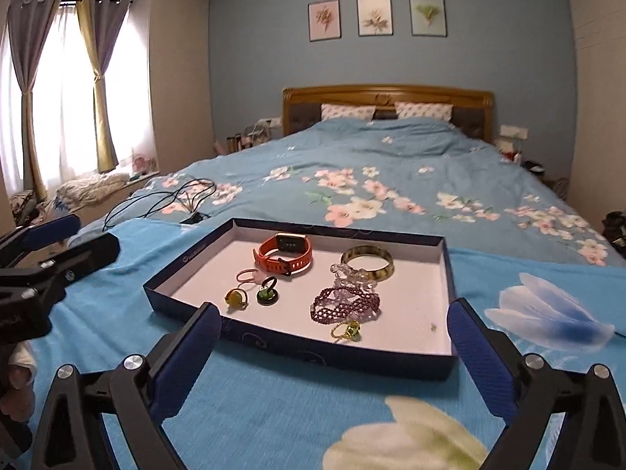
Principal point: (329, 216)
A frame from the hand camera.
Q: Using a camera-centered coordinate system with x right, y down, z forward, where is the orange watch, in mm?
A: (-58, 21, 353)
